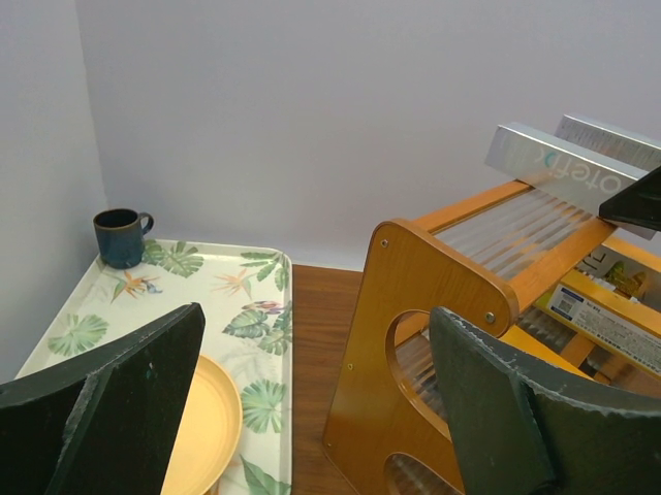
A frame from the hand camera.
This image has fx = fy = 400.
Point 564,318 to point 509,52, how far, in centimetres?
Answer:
It's about 37.8 centimetres.
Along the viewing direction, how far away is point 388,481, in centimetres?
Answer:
Depth: 37.0 centimetres.
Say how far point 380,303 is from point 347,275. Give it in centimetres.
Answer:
About 41.3 centimetres apart.
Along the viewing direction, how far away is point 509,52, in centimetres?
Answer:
Somewhere near 56.6 centimetres.
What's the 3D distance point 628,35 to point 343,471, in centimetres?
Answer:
Estimated: 68.2 centimetres.
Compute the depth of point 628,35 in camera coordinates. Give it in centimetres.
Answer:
Looks like 55.6 centimetres.
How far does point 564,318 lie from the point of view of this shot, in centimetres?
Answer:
I'd say 44.0 centimetres.
